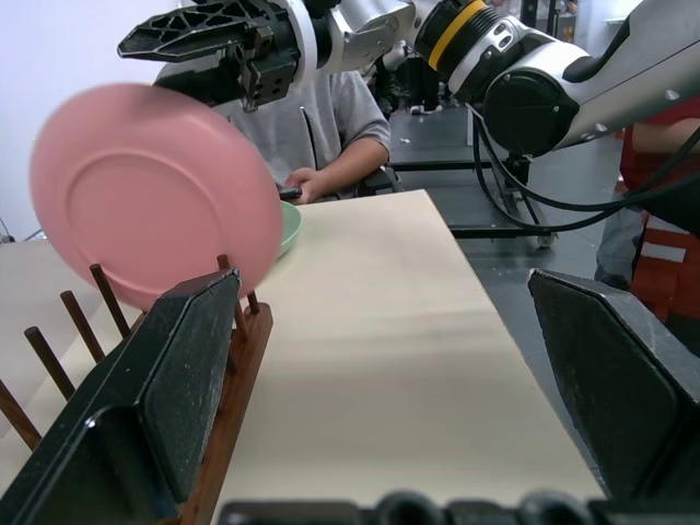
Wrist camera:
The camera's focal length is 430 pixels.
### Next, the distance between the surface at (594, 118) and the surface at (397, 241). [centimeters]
I'd say 27.6 cm.

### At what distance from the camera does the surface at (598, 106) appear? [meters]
0.273 m from the camera.

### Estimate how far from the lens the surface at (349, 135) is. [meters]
It's about 1.037 m away.

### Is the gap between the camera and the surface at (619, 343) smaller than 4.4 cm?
No

